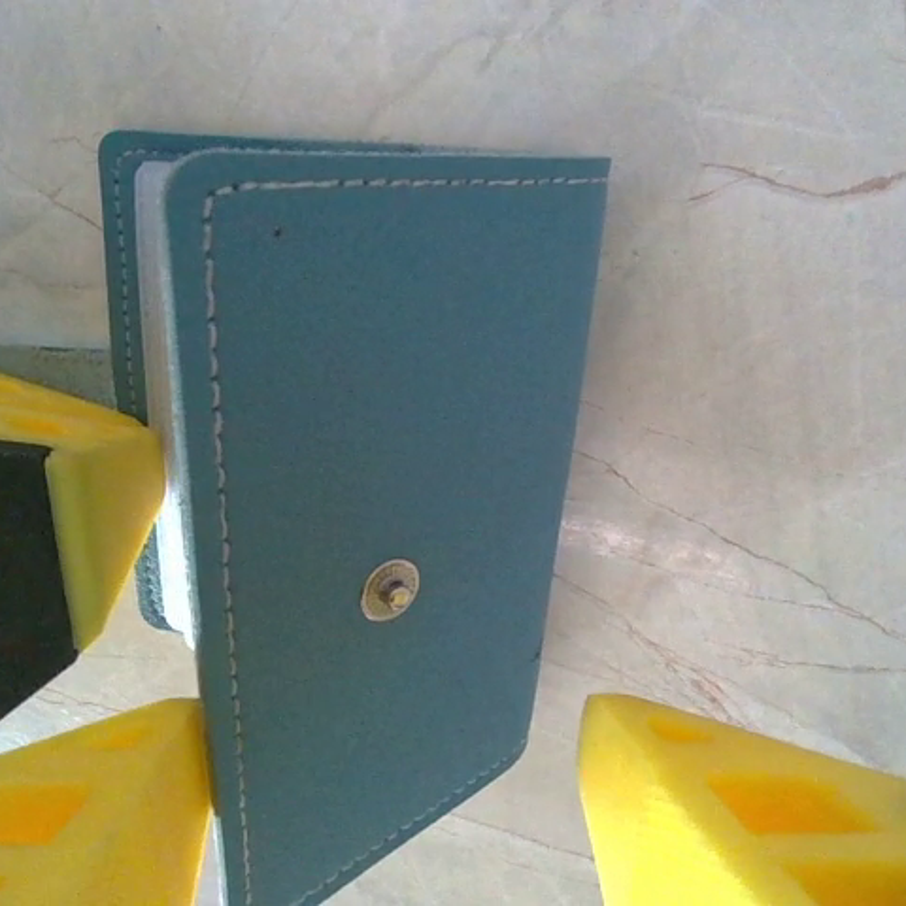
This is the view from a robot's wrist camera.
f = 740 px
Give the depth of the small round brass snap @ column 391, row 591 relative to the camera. approx. 3.8 in
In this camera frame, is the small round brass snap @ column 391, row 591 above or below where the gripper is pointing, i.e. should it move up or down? up
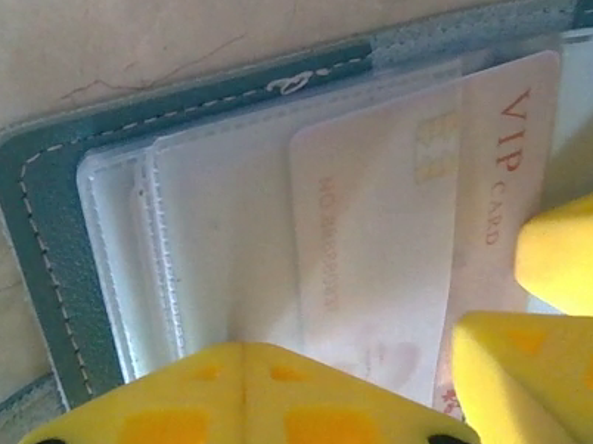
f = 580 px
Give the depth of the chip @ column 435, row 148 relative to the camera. approx. 3.7 in
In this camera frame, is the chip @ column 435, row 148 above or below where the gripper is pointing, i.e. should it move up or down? up
